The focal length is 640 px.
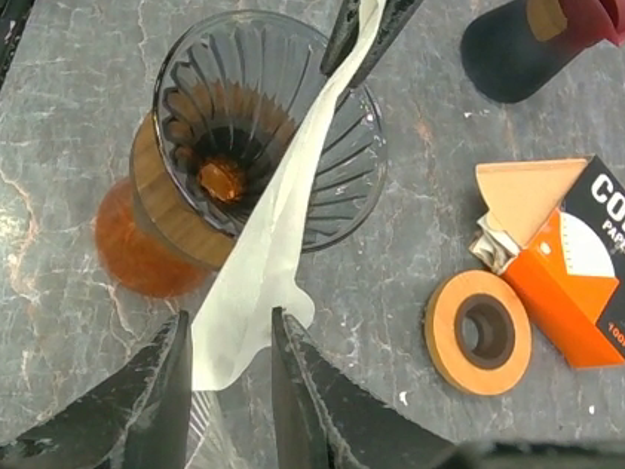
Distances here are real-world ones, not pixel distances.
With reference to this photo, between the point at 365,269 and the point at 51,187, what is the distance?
0.812ft

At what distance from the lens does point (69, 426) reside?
0.08 m

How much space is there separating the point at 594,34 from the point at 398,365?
0.31 meters

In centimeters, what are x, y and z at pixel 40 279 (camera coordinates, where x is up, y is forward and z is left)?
(-2.9, 39.7, 17.6)

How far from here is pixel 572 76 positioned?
69.6cm

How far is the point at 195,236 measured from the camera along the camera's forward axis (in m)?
0.29

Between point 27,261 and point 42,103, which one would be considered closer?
point 27,261

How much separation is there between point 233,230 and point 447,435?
1.113 feet

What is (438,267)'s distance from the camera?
0.55m

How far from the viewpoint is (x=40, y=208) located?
16.04 inches

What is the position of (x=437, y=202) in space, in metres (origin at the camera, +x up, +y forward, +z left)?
(0.027, 0.570, -0.105)

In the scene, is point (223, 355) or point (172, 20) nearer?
point (223, 355)

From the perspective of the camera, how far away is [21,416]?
1.222ft

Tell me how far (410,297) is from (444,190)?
10.6 cm

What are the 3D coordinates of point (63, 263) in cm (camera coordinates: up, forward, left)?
(-1.9, 40.6, 16.4)

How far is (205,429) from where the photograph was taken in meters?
0.42

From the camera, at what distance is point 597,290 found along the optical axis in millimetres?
557

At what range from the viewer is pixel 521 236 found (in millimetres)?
543

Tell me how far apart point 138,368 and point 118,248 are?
1.100 ft

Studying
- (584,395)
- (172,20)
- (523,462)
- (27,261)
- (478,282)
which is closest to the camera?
(523,462)

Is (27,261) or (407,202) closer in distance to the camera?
(27,261)

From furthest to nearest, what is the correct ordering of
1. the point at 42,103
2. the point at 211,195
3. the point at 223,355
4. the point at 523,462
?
the point at 42,103 > the point at 211,195 > the point at 223,355 > the point at 523,462

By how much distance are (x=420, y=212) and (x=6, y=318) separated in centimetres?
34.0
